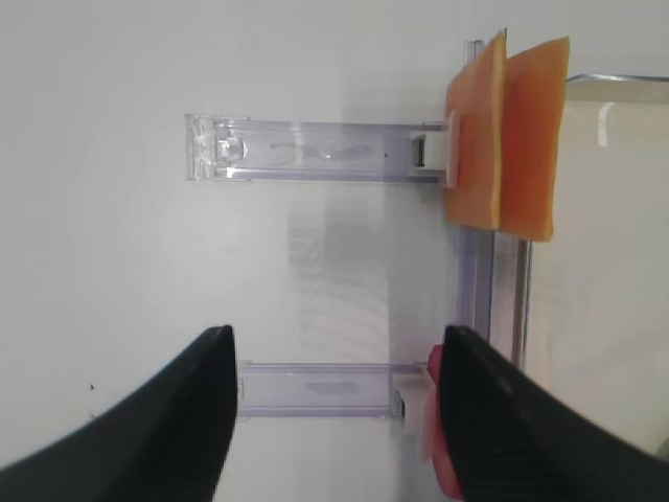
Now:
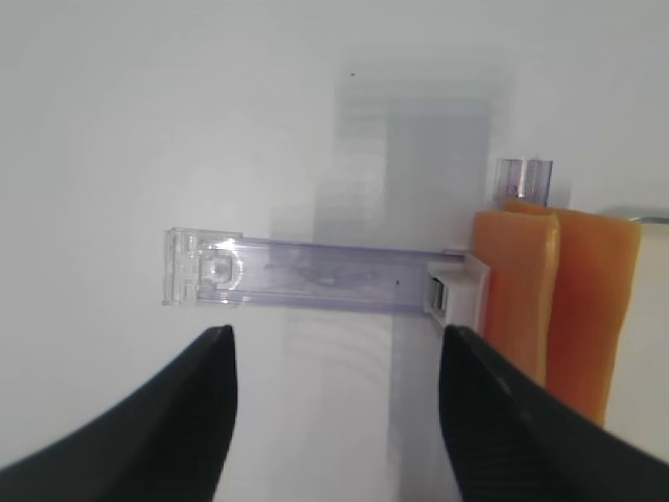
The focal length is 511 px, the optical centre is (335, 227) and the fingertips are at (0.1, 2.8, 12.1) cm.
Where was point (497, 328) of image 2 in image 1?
[465, 168]
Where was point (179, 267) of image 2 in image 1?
[198, 147]
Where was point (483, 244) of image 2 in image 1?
[453, 102]
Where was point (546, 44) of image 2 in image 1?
out of view
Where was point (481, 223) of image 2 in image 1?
[451, 87]
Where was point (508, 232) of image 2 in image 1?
[470, 73]
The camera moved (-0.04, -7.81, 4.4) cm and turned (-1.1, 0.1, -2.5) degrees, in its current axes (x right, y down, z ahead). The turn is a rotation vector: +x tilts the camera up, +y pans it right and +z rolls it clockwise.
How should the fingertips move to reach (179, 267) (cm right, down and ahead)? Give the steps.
Same point in image 1: (198, 147)
Lens distortion: small
With the camera's turn undone = (198, 147) rotated by (1.1, -0.1, 2.5) degrees = (200, 131)
Parallax in y = 131 - 267 = -136 px
Pixels from centre = 131 - 227 = -96 px
Depth = (focal length × move down - pixels from centre × move ahead) / parallax = (511 × (-7.81) - (-96) × 4.4) / (-136) = (-3990.91 - (-422.4)) / (-136) = -3568.51 / (-136) = 26.2 cm
Right of the camera = (x - centre x) × depth / focal length = (179 - 335) × 26.2 / 511 = -8.0 cm
Down from the camera = (y - centre y) × depth / focal length = (267 - 227) × 26.2 / 511 = 2.1 cm
From the fingertips = (right, down, depth) - fingertips = (-8.0, 2.1, 26.2) - (0.1, 2.8, 12.1) = (-8.1, -0.7, 14.1) cm
Between the fingers? no
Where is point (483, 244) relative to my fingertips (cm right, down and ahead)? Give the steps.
Same point in image 1: (453, 102)
Lens distortion: small
With the camera's turn undone = (453, 102) rotated by (1.1, -0.1, 2.5) degrees = (458, 97)
Parallax in y = 97 - 244 = -147 px
Pixels from centre = 97 - 227 = -130 px
Depth = (focal length × move down - pixels from centre × move ahead) / parallax = (511 × (-7.81) - (-130) × 4.4) / (-147) = (-3990.91 - (-572)) / (-147) = -3418.91 / (-147) = 23.3 cm
Right of the camera = (x - centre x) × depth / focal length = (483 - 335) × 23.3 / 511 = 6.7 cm
Down from the camera = (y - centre y) × depth / focal length = (244 - 227) × 23.3 / 511 = 0.8 cm
From the fingertips = (right, down, depth) - fingertips = (6.7, 0.8, 23.3) - (0.1, 2.8, 12.1) = (6.6, -2.0, 11.2) cm
Between the fingers? no
